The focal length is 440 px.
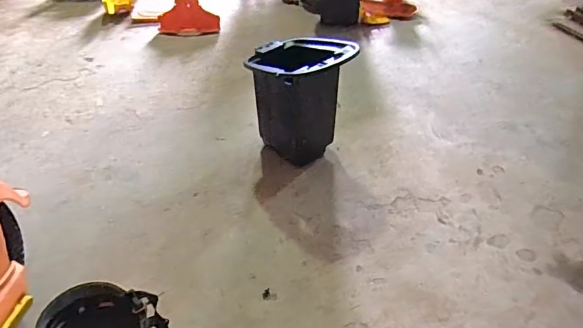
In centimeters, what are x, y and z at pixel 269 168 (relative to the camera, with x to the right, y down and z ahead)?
(-6.5, 1.3, 132.8)

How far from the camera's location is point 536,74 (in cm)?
186.9

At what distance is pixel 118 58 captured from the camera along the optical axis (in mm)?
1842

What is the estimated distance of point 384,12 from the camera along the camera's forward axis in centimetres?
210.7

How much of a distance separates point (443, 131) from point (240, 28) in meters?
1.089

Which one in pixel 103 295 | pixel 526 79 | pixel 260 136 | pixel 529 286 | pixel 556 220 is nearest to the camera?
pixel 103 295

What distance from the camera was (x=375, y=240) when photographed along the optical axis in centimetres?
113.5

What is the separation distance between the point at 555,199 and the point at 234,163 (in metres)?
0.931

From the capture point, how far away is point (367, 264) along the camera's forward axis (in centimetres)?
107.4

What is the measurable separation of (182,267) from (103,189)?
382 mm

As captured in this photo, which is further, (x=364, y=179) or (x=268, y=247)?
(x=364, y=179)

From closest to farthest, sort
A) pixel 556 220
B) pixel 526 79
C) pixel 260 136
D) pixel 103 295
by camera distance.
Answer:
pixel 103 295
pixel 556 220
pixel 260 136
pixel 526 79

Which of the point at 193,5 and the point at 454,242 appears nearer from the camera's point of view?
the point at 454,242

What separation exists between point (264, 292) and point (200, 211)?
1.011 feet

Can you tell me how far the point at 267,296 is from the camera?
3.306 ft

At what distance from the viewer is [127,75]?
174.5 cm

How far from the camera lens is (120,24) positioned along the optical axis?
2.097m

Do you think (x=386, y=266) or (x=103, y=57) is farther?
(x=103, y=57)

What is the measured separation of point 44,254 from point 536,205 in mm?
1274

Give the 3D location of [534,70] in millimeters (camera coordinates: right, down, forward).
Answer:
(1028, -395, 1877)

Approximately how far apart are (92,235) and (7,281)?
33.9cm

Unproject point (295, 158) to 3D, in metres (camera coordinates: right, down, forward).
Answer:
(0.013, -0.016, 1.331)

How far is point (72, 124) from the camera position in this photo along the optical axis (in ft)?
4.892
